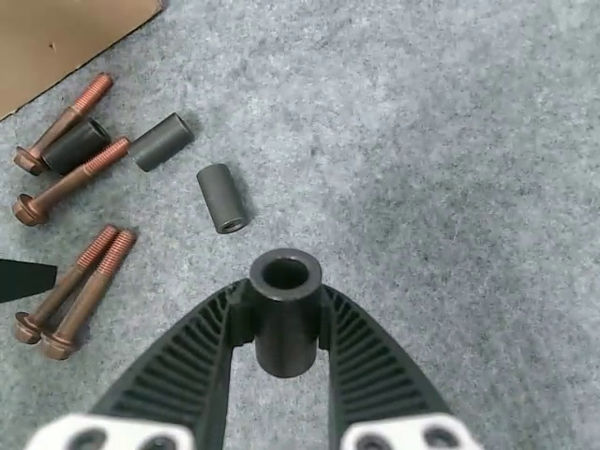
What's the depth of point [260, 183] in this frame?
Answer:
Roughly 23.5 cm.
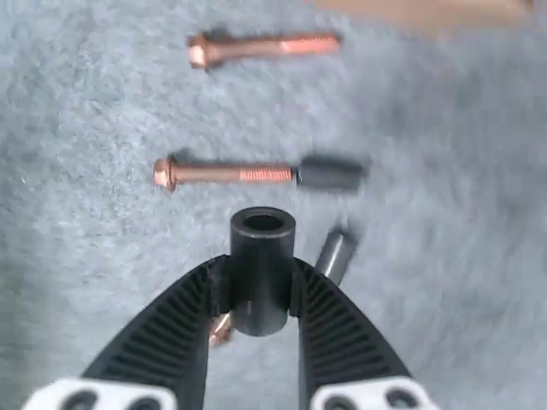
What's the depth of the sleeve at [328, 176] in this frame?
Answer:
Roughly 20.7 cm.
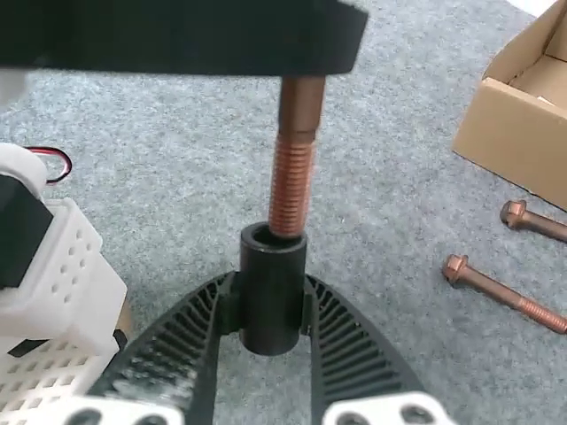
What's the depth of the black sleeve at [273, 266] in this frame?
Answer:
Roughly 11.1 cm.
